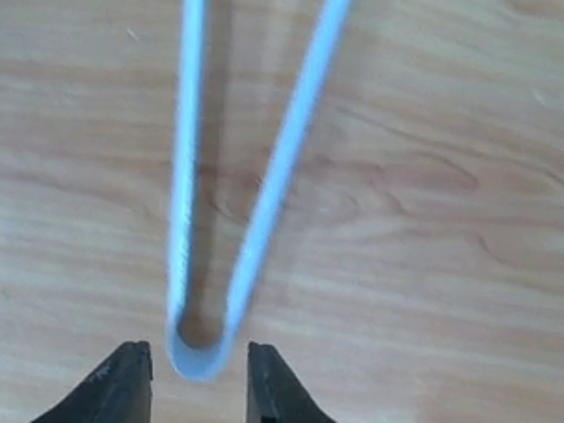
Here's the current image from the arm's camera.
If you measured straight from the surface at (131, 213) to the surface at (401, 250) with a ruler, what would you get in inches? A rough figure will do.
roughly 3 in
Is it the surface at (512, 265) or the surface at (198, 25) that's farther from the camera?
the surface at (512, 265)
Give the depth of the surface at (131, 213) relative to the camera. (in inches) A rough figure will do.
roughly 10 in
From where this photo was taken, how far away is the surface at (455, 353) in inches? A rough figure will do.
roughly 10 in
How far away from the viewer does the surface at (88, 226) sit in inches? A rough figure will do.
roughly 10 in
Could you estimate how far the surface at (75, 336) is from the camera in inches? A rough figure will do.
roughly 10 in
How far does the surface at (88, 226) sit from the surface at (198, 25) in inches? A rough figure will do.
roughly 3 in
